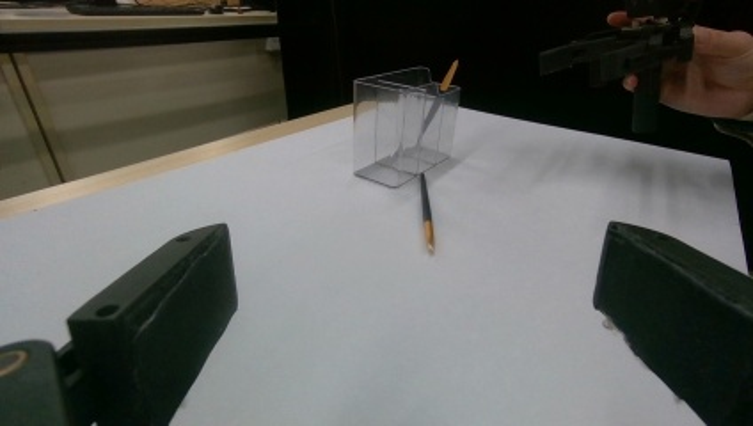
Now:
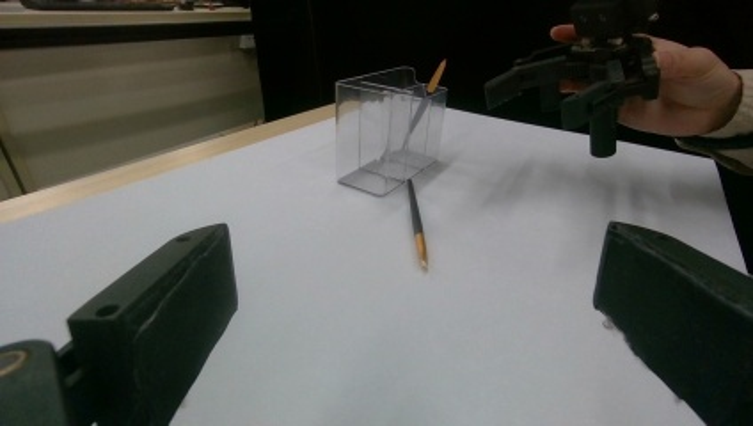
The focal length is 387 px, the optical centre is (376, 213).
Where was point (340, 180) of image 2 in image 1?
[356, 172]
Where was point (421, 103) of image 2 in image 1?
[435, 102]
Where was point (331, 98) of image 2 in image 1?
[350, 97]
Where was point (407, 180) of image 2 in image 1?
[420, 173]
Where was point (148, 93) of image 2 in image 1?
[177, 93]
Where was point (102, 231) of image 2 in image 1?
[139, 215]
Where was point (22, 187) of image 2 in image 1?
[61, 177]
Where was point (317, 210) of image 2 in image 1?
[333, 200]
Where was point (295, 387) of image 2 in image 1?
[308, 351]
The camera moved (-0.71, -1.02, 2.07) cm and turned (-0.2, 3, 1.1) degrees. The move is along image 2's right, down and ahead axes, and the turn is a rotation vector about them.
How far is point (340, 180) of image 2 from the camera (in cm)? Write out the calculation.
Same point in image 1: (356, 172)
Lens distortion: small
Corrected for the turn = (356, 172) rotated by (0.2, -3, -1.1) degrees = (335, 171)
Shift in y = 171 − 180 = -9 px, too small to triangulate
Depth ≈ 39.2 cm
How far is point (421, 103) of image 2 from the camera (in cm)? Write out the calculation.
Same point in image 1: (435, 102)
Lens distortion: small
Corrected for the turn = (435, 102) rotated by (0.2, -3, -1.1) degrees = (412, 100)
Shift in x = 412 − 421 = -9 px, too small to triangulate
Depth ≈ 37.8 cm
